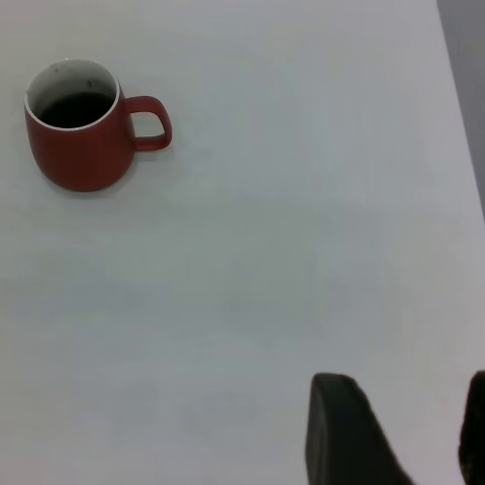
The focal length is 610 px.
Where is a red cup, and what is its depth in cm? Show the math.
Pixel: (82, 129)
Edges: (52, 65), (126, 172)
Size in pixels = √((126 − 52)² + (172 − 65)²) = 130 px
True size ≈ 11.1 cm
Depth = focal length × true size ÷ size in pixels = 610 × 11.1 ÷ 130 = 52.1 cm
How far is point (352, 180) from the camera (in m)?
0.575
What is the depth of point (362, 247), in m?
0.540
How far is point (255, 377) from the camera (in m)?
0.483
